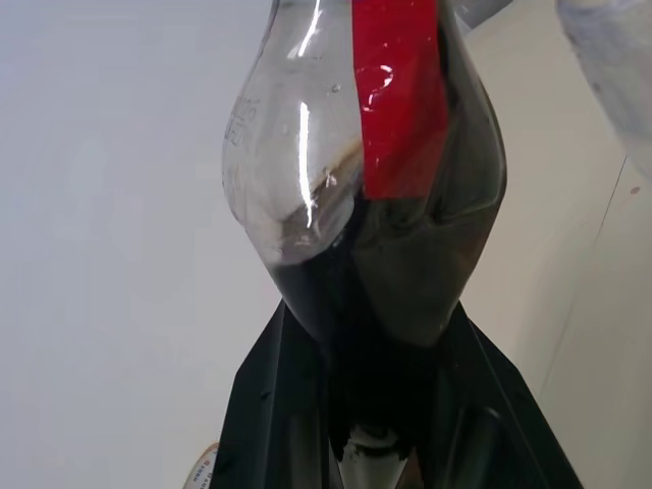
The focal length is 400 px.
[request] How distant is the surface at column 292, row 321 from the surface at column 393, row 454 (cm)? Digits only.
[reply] 3.0
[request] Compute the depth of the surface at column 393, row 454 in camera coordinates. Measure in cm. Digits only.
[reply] 7.1
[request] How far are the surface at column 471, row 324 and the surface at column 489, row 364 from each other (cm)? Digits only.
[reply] 0.8
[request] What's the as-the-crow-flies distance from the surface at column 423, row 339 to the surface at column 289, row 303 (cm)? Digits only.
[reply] 2.3
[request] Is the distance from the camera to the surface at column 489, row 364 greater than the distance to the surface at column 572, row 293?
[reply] No.
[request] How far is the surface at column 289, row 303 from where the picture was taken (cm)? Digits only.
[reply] 6.6
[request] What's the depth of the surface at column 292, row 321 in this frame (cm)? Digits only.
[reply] 7.0
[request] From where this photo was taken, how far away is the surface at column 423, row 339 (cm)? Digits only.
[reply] 6.5
